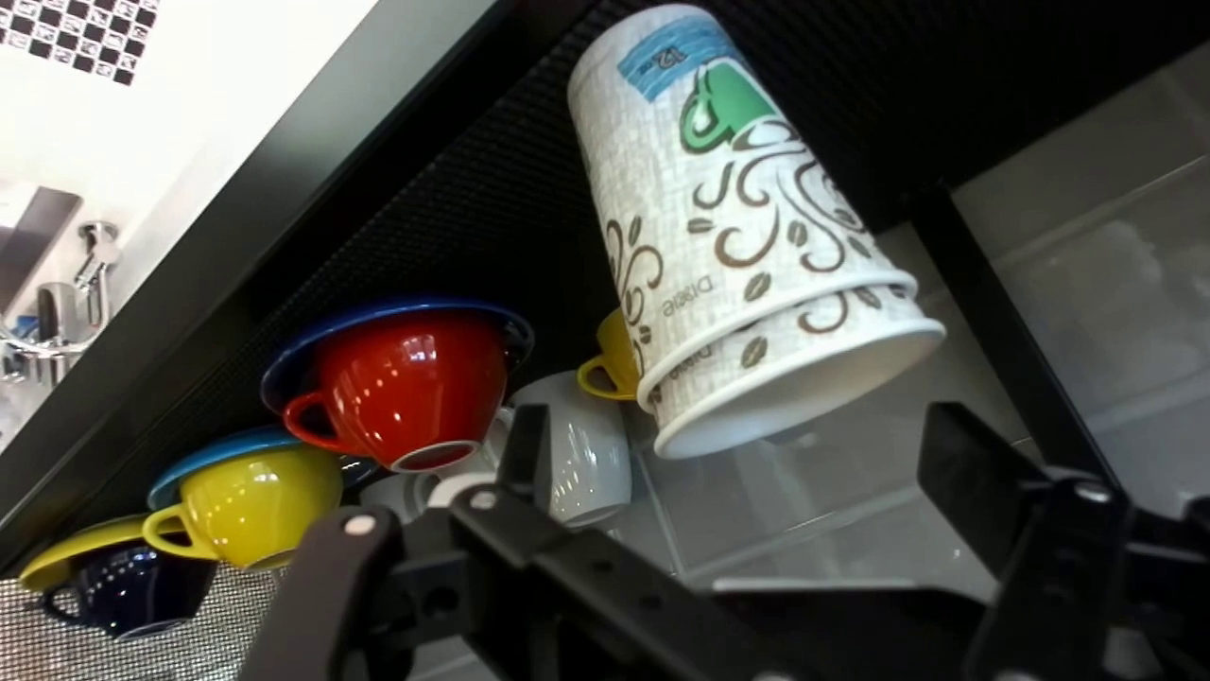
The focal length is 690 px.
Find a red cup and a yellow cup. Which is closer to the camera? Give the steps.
Red cup: at (413, 372), depth ≈ 31.9 cm
Yellow cup: at (253, 497), depth ≈ 39.7 cm
Compare the depths: 31.9 < 39.7
Answer: red cup
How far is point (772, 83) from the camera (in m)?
0.270
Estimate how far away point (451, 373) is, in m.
0.325
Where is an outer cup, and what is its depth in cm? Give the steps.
Pixel: (770, 376)
Edge pixels: (659, 425), (919, 311)
Span in the image = √((919 - 659)² + (425 - 311)²) = 284 px
Real span ≈ 7.3 cm
Depth = focal length · real span / span in the image = 690 · 7.3 / 284 = 17.7 cm
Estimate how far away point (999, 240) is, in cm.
41.3
